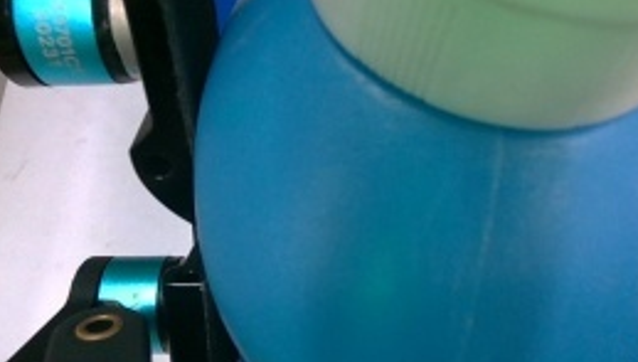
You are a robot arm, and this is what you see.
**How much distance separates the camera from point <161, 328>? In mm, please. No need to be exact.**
About 76 millimeters.

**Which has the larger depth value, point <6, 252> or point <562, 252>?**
Point <6, 252>.

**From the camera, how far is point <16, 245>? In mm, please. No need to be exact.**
About 324 millimeters.

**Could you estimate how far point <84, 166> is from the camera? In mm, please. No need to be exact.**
About 355 millimeters.

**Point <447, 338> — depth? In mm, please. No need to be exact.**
About 43 millimeters.

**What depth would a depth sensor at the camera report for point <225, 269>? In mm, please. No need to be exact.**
About 50 millimeters.

